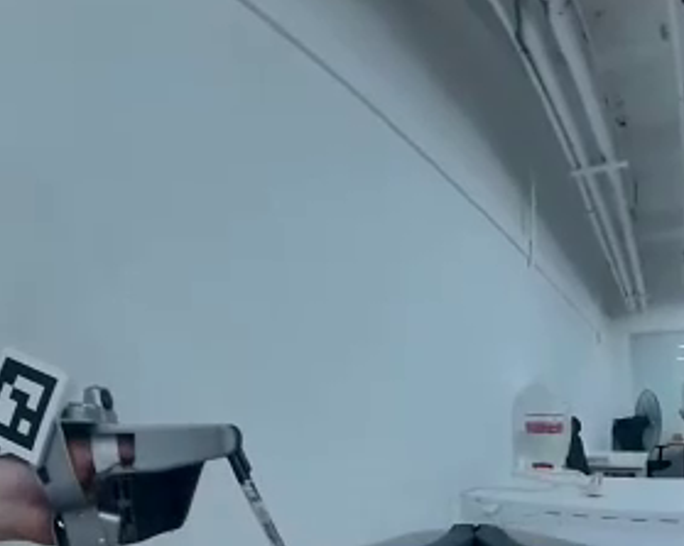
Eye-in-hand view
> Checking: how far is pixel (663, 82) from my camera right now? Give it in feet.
Relative to the camera, pixel (663, 82) sits at a depth of 7.2ft.
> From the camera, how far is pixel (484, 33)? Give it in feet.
The range from the camera to pixel (484, 33) is 6.8ft.
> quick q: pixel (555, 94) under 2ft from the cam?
no
